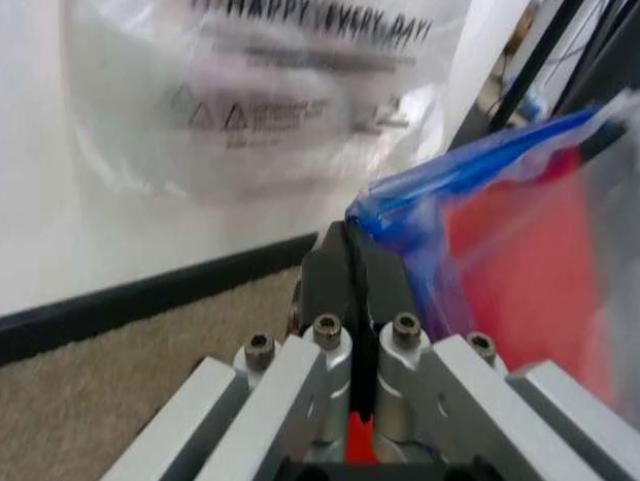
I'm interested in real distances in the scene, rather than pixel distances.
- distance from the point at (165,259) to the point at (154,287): 1.2 inches
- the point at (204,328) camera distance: 17.1 inches
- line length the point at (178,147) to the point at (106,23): 2.9 inches
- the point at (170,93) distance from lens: 9.1 inches
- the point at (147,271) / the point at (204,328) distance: 3.7 inches
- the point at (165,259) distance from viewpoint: 15.0 inches
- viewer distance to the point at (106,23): 7.7 inches
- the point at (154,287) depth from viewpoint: 15.3 inches
